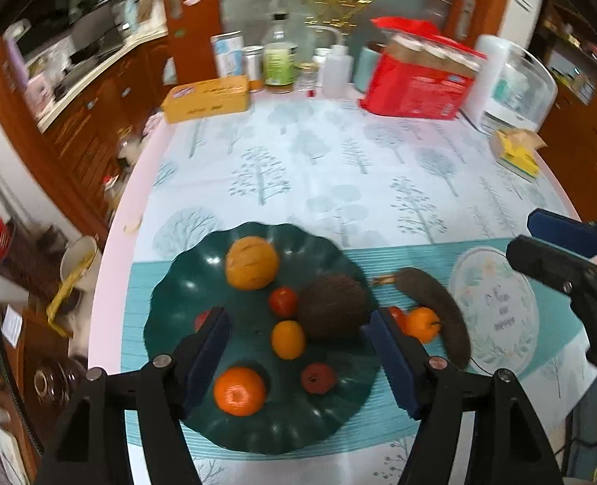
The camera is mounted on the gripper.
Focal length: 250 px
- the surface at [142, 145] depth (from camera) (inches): 57.8
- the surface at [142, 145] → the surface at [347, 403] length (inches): 75.6
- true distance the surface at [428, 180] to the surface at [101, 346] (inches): 21.2
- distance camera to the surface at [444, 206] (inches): 13.8
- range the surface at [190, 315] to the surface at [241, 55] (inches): 21.3
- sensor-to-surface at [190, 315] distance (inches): 9.5
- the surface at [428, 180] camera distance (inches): 15.0
